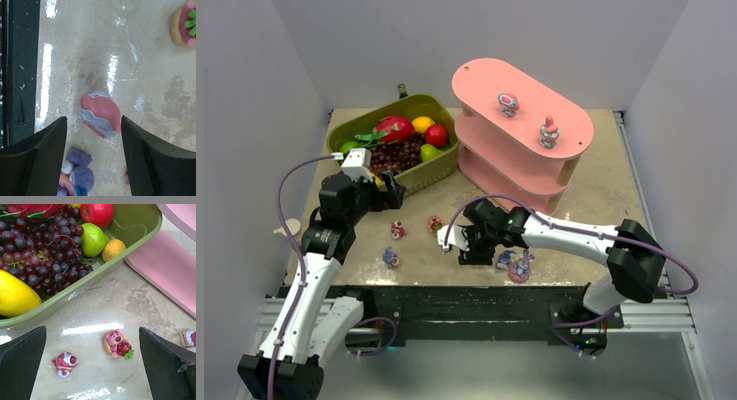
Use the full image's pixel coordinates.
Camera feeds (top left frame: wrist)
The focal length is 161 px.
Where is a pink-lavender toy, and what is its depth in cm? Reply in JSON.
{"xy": [101, 114], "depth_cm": 16.0}
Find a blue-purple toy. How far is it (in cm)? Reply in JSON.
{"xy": [79, 177], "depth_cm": 19.1}
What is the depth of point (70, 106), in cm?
21.6
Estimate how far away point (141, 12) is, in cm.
19.0
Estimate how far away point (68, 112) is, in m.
0.219
